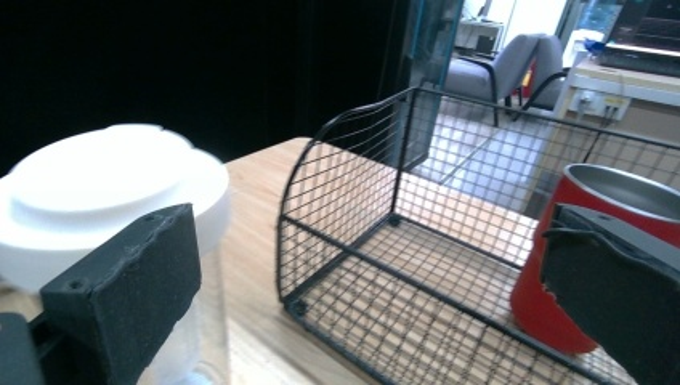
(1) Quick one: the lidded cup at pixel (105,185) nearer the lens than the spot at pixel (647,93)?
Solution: Yes.
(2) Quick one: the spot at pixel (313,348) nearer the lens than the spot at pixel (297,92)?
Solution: Yes.
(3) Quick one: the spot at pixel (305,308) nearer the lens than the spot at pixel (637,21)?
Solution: Yes.
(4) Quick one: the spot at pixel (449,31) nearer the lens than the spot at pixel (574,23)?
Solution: Yes.
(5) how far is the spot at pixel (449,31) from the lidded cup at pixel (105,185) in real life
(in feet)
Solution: 6.5 feet.
